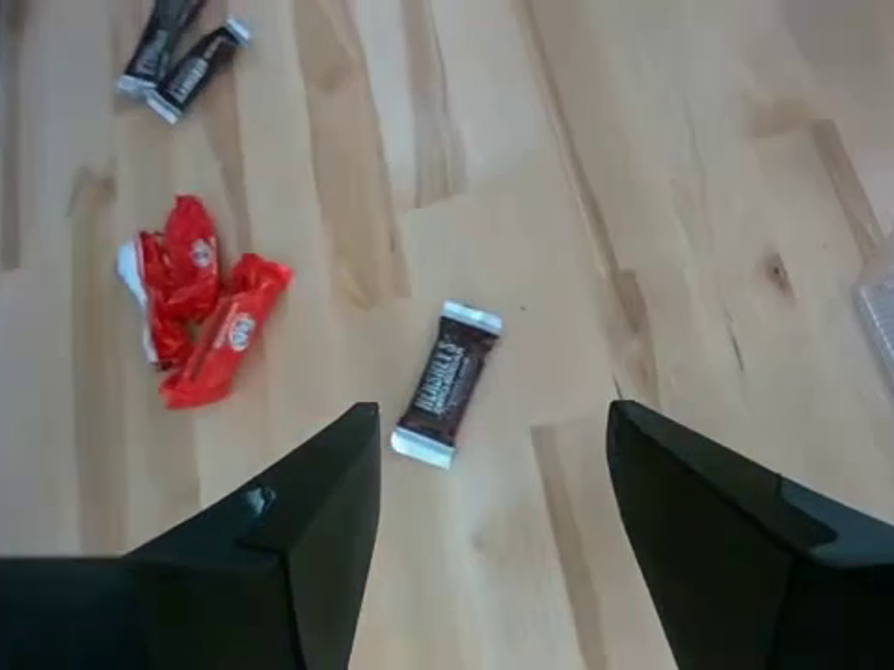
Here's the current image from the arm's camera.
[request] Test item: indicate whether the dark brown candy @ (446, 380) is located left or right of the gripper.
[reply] left
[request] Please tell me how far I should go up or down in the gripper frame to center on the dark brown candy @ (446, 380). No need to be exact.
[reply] down by 7 cm
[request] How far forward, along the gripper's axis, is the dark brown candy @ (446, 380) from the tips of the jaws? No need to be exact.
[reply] 17 cm
